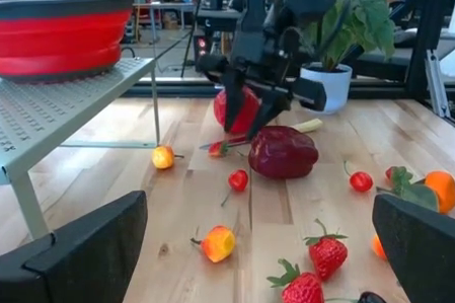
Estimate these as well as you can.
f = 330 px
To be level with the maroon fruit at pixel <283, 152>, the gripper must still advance 29.5 cm.
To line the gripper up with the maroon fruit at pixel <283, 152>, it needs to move 5.4 cm to the right.
